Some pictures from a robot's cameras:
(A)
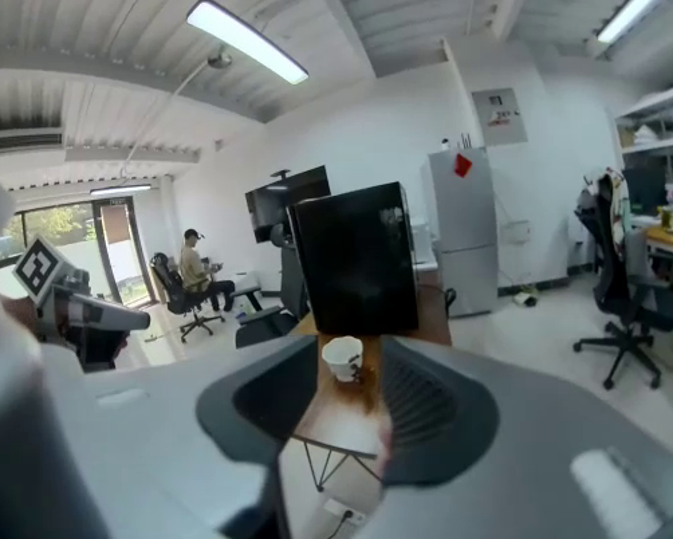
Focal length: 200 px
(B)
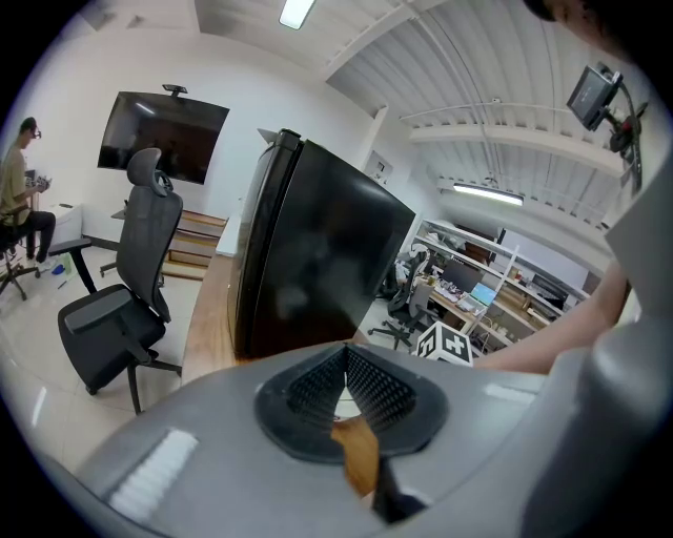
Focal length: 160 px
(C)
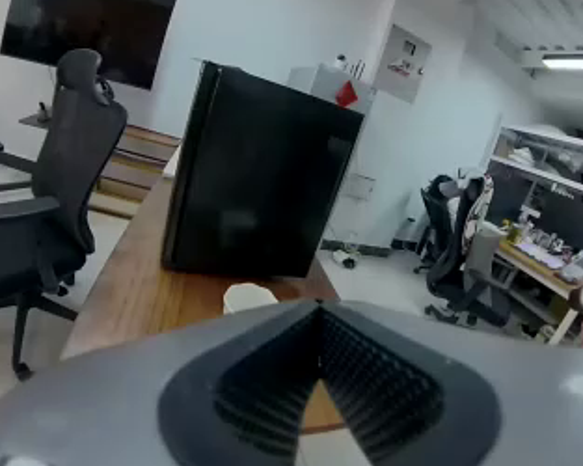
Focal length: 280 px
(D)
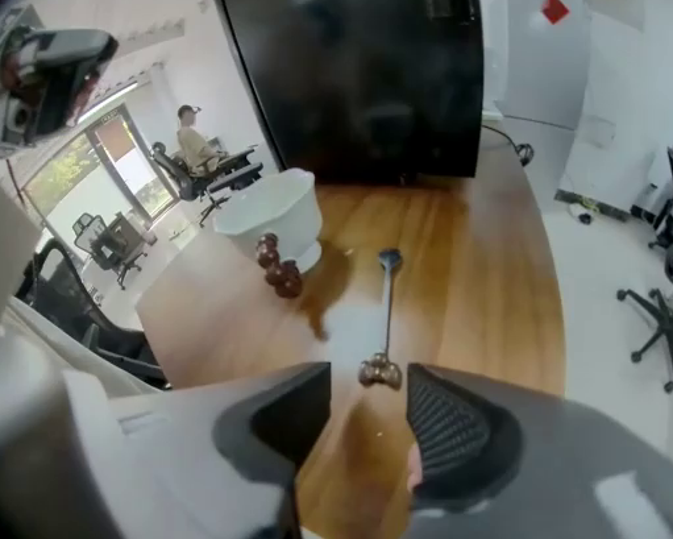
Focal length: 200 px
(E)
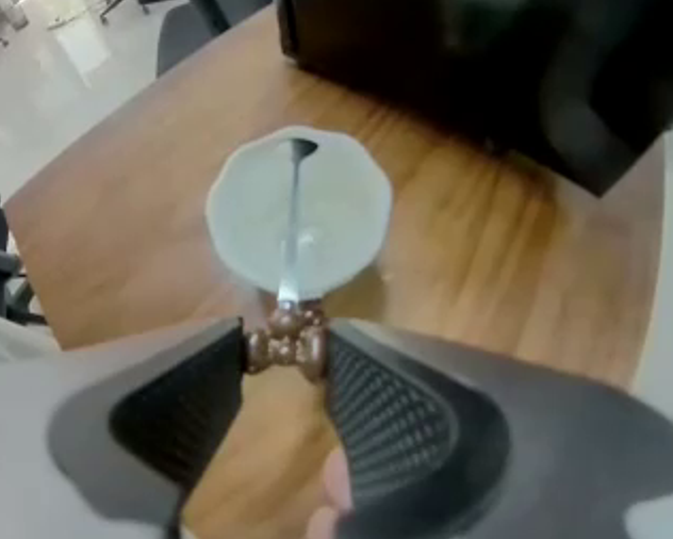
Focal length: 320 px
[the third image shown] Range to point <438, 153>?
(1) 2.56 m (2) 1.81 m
(1) 2.56 m
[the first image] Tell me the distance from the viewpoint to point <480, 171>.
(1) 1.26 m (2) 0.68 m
(1) 1.26 m
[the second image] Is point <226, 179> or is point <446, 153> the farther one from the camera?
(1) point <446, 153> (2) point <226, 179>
(1) point <446, 153>
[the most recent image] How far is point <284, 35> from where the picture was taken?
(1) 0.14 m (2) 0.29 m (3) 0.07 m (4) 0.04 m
(2) 0.29 m
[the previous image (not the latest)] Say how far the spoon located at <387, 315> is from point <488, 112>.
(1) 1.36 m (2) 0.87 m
(2) 0.87 m
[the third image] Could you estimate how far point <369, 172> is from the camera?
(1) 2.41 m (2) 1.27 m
(1) 2.41 m
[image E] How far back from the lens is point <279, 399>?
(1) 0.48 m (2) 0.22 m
(2) 0.22 m
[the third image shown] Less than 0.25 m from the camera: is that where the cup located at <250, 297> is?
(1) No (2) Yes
(1) No
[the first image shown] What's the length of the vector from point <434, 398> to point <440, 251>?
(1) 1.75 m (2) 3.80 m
(1) 1.75 m
